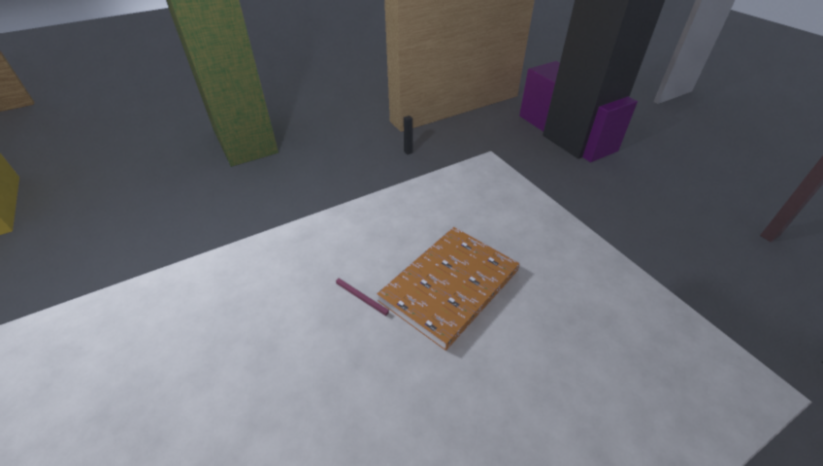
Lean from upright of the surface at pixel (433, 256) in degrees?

90

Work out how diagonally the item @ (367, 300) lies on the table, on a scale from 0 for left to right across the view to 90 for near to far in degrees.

37

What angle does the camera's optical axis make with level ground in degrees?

44

